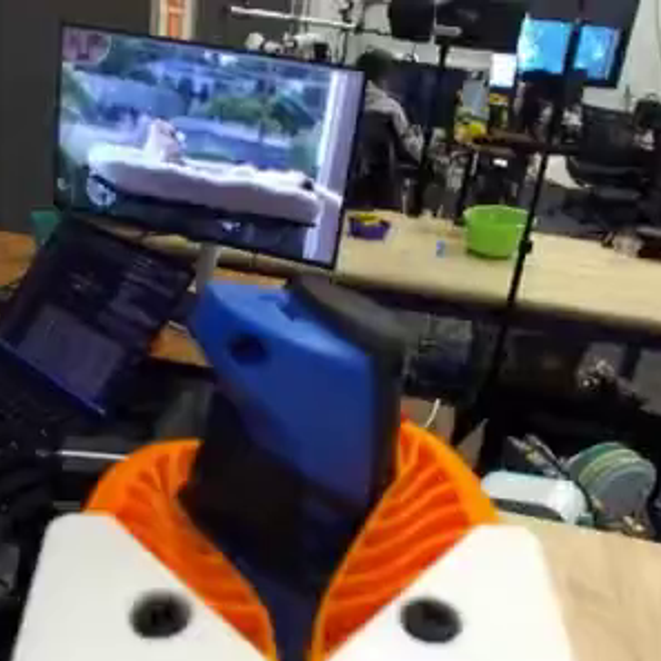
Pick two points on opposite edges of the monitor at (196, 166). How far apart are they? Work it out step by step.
True span ≈ 36.5 cm
Opposite edges: (185, 237), (215, 48)
Span in the image = √((215 - 185)² + (237 - 48)²) = 191 px
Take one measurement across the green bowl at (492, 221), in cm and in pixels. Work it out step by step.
True span ≈ 17.1 cm
Opposite edges: (466, 231), (521, 231)
Span in the image = 521 - 466 = 55 px
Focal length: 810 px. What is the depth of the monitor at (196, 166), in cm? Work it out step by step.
Depth = focal length · true span / span in the image = 810 · 36.5 / 191 = 154.8 cm
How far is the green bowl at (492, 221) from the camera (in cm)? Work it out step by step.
Depth = focal length · true span / span in the image = 810 · 17.1 / 55 = 251.8 cm
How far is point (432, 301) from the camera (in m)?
2.177
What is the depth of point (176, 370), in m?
1.429
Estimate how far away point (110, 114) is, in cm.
163.9
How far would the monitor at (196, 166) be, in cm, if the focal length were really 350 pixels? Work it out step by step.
Depth = focal length · true span / span in the image = 350 · 36.5 / 191 = 66.9 cm
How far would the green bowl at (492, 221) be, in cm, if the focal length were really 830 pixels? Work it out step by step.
Depth = focal length · true span / span in the image = 830 · 17.1 / 55 = 258.1 cm
